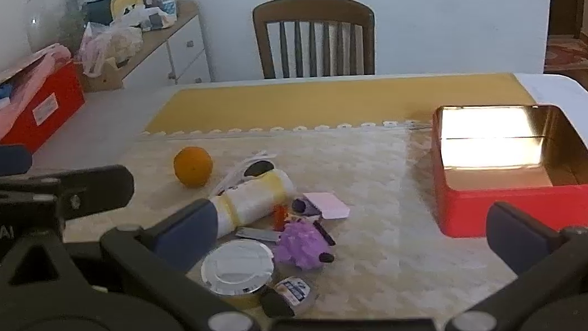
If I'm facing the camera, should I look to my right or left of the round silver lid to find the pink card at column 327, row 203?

Left.

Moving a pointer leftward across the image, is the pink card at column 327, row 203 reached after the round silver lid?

No.

